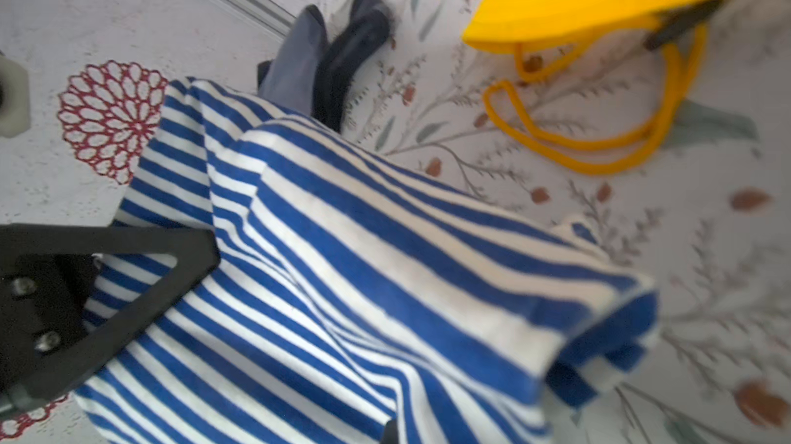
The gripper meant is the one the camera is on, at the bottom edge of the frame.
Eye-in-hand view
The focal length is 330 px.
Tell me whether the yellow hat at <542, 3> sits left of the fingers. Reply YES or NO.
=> NO
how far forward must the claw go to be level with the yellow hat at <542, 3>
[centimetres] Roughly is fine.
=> 13 cm
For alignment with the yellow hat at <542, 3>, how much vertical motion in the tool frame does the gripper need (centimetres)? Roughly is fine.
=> up: 12 cm
